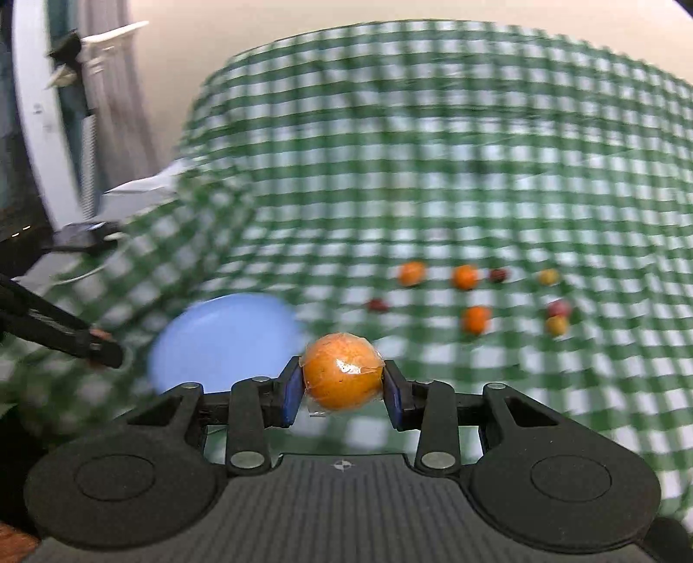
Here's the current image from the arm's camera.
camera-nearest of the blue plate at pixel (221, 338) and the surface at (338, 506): surface at (338, 506)
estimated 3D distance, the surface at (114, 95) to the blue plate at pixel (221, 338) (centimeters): 91.4
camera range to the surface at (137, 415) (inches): 2.7
